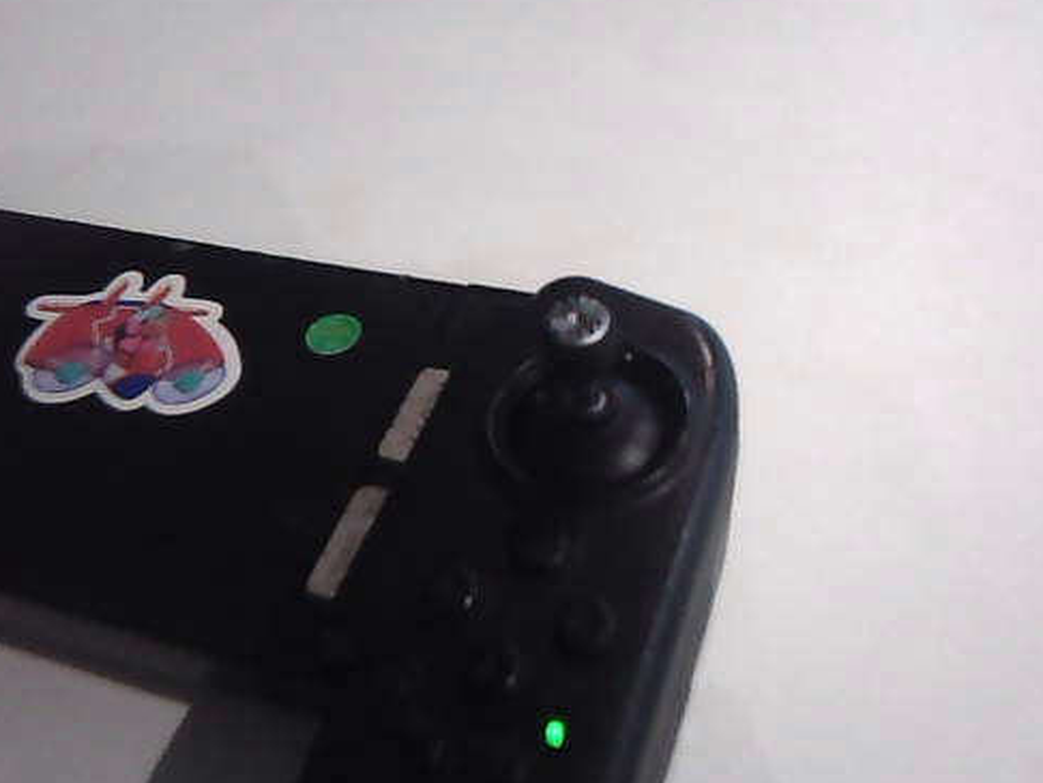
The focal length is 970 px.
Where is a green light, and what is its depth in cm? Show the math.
Pixel: (333, 333)
Opposite edges: (305, 334), (361, 334)
Apparent size = 361 − 305 = 56 px
Physical size ≈ 1.0 cm
Depth = focal length × physical size ÷ apparent size = 970 × 1.0 ÷ 56 = 17.3 cm
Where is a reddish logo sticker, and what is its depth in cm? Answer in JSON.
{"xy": [127, 344], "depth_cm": 17.9}
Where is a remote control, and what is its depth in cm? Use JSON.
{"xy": [419, 511], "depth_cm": 13.9}
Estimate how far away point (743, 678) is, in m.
0.156
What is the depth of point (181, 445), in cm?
16.3
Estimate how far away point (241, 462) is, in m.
0.159
